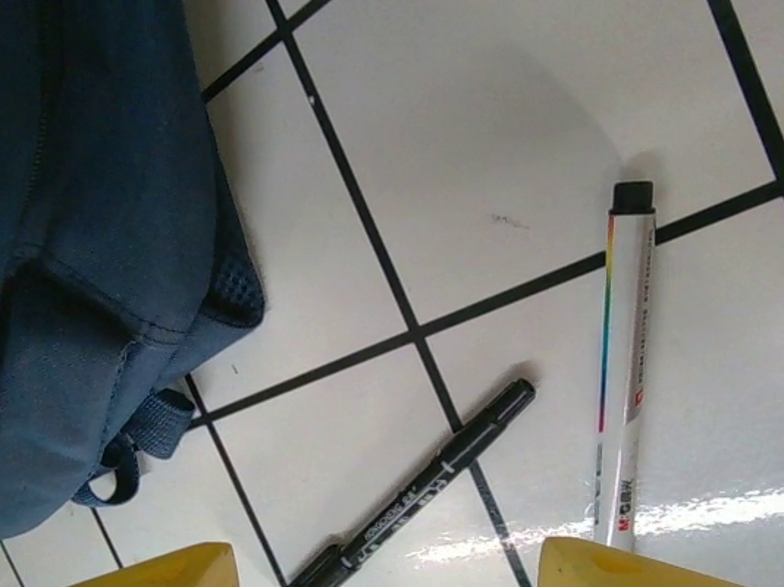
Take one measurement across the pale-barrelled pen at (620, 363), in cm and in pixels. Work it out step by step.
Real size ≈ 1.1 cm
Opposite edges: (601, 363), (645, 365)
Size in the image = √((645 - 601)² + (365 - 363)²) = 44 px
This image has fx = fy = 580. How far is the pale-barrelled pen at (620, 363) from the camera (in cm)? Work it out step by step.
Distance = focal length × real size / size in the image = 580 × 1.1 / 44 = 14.5 cm
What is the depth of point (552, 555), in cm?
8.5
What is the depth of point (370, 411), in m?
0.195
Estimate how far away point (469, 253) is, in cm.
16.6
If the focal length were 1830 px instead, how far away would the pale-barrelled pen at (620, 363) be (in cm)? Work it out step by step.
Distance = focal length × real size / size in the image = 1830 × 1.1 / 44 = 45.8 cm
